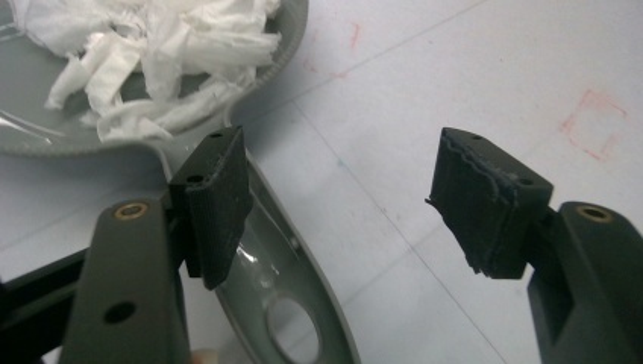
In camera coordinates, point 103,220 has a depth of 3 in.
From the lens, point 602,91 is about 8 in away.
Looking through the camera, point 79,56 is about 6 in away.
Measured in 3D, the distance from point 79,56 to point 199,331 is 6 in.
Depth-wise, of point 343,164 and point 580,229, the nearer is point 580,229.
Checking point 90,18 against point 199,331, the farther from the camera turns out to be point 90,18.
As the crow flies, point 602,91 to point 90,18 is 11 in.
